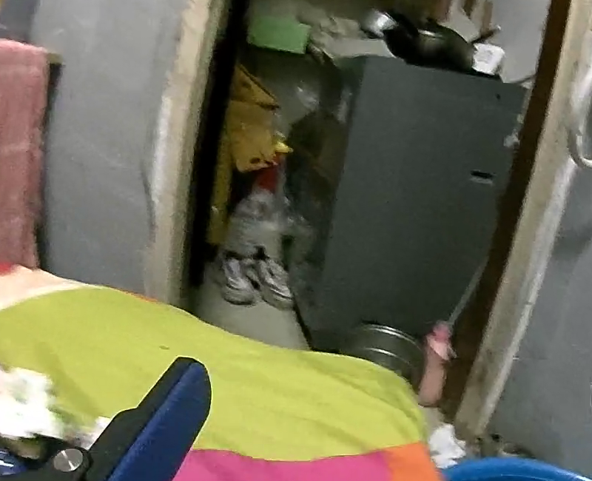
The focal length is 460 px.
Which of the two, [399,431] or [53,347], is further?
[53,347]

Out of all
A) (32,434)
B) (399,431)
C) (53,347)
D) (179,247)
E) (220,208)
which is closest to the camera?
(32,434)

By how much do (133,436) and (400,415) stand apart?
0.24m

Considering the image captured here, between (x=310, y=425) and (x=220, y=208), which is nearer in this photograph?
(x=310, y=425)

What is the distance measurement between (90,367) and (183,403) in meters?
0.26

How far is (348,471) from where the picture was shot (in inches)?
9.82

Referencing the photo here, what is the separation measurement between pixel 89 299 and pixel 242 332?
3.275 feet

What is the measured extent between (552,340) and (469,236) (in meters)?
0.42

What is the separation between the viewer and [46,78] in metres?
0.67

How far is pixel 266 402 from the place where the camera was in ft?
1.02

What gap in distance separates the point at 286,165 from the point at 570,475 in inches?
59.53

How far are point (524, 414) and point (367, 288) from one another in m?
0.54

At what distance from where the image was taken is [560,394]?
823 millimetres

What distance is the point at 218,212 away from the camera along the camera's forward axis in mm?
1704

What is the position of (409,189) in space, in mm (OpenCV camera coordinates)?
(295, -135, 1158)

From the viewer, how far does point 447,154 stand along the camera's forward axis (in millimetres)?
1139

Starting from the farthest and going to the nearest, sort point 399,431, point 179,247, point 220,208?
point 220,208, point 179,247, point 399,431

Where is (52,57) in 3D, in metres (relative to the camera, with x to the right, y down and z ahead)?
(-0.421, -0.291, 0.635)

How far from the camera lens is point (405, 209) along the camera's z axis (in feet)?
3.85

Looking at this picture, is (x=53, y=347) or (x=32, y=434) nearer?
(x=32, y=434)

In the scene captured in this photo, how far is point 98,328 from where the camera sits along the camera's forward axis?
1.195 feet

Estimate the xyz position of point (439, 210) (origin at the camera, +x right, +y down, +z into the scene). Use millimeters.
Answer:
(388, -82, 1185)

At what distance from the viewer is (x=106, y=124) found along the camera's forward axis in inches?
27.95
